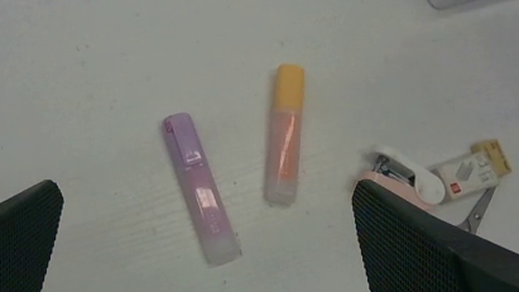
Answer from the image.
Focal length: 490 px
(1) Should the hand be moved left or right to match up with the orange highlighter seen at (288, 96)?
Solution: Right.
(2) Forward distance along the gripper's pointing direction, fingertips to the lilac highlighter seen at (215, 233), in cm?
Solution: About 10.5 centimeters.
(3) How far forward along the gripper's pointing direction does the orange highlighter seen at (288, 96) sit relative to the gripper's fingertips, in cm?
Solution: About 21.1 centimeters.
